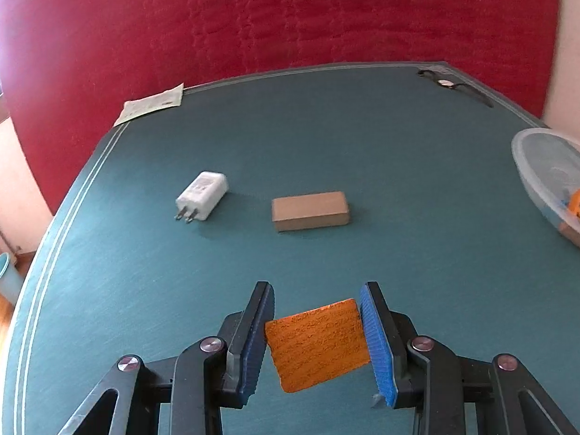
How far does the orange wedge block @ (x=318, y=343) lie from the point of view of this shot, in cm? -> Around 10.3cm.
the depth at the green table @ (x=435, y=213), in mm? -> The camera is 239mm from the green table @ (x=435, y=213).
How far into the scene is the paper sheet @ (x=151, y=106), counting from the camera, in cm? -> About 46.0cm.
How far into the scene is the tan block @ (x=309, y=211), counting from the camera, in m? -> 0.228m.
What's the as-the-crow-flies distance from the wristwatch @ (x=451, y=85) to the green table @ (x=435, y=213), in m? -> About 0.365m apart.
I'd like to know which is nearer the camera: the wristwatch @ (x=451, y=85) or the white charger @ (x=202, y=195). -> The white charger, by the look of it.
